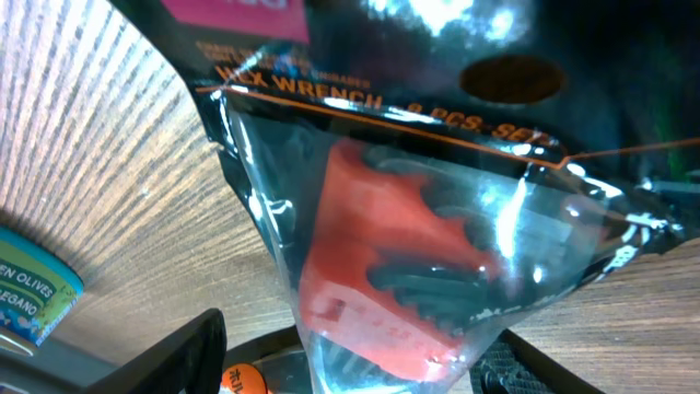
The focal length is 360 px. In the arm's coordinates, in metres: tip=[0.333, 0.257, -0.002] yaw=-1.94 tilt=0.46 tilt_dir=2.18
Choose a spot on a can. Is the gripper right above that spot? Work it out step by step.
Can: pixel (39, 282)
Where the gripper would land: (356, 289)
Gap right in the image: about -0.138 m
Gap up in the image: about -0.043 m
Image right, in the arm's axes = (cos(yaw), sin(yaw)) = (cos(-1.94), sin(-1.94)) = (-0.361, -0.933)
Image up, in the arm's axes = (-sin(yaw), cos(yaw)) = (0.933, -0.361)
Move = gap right * image right + gap up * image up = -0.138 * (-0.361, -0.933) + (-0.043) * (0.933, -0.361) = (0.010, 0.144) m
Target = tip + move = (0.333, 0.257) + (0.010, 0.144) = (0.343, 0.401) m
Length of the move = sqrt(0.010^2 + 0.144^2) = 0.144 m
Lined up (within 0.02 m)? 0.144 >= 0.02, so no
